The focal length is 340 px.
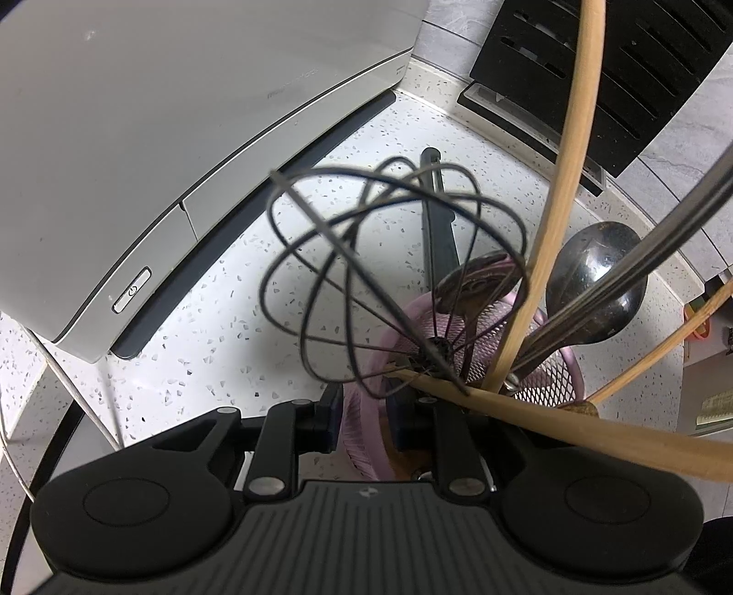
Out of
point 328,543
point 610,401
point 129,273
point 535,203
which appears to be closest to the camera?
point 328,543

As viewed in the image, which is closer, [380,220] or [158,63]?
[158,63]

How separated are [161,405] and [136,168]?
0.428 feet

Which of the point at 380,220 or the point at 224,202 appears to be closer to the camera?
the point at 224,202

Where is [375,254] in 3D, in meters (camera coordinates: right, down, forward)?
(0.004, -0.035, 0.234)

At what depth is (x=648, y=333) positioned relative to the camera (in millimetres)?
266

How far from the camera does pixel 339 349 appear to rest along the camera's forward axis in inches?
7.97

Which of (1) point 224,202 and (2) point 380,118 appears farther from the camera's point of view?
(2) point 380,118

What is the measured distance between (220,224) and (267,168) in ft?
0.162

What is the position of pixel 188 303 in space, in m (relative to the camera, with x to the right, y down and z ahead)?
(-0.113, -0.001, 0.194)

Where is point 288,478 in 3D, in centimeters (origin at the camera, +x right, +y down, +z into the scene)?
(-1.7, 3.6, 6.4)

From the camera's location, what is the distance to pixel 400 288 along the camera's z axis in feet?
0.743

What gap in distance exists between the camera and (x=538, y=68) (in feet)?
0.664

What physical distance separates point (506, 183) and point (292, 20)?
24.3 cm

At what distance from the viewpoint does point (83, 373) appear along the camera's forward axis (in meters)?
0.159

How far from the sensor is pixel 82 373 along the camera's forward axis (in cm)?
15.9

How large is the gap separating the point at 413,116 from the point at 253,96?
214 millimetres

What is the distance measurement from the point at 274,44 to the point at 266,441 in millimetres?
172

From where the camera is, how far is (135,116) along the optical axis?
9.0 centimetres

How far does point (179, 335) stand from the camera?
0.606 feet

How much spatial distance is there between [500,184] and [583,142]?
0.828 ft

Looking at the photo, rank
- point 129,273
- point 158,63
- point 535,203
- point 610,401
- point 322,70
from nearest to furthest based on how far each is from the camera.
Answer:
point 158,63 → point 129,273 → point 322,70 → point 610,401 → point 535,203

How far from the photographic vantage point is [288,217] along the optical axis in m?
0.232
